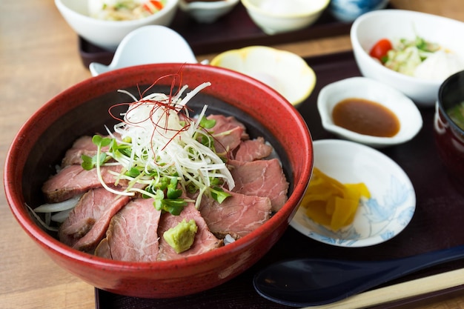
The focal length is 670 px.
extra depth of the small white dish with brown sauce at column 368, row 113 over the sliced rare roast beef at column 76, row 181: 0.14 m
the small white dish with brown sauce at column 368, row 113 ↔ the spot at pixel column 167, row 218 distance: 0.23 m
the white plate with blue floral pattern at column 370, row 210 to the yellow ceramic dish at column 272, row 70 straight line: 0.17 m
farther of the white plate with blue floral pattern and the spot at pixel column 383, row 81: the spot at pixel column 383, row 81
